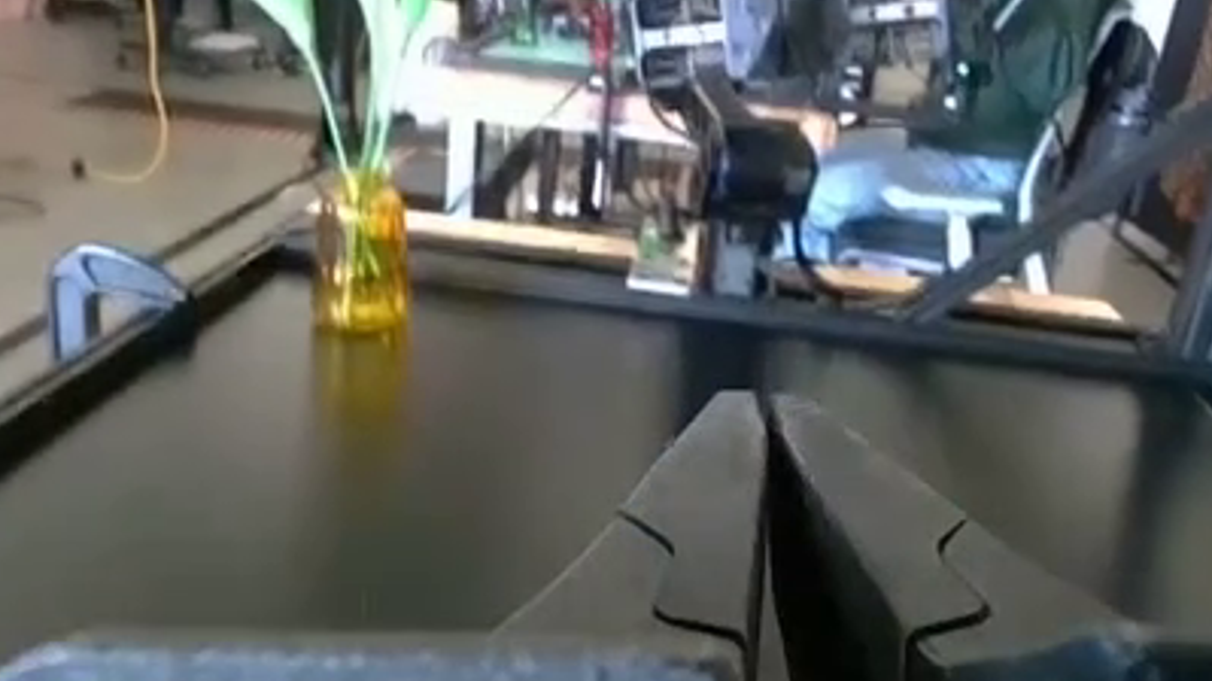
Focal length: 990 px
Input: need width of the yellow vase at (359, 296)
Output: 5.9 centimeters
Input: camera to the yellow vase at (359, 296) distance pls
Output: 67.6 centimeters
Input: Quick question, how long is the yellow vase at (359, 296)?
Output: 11.0 centimeters
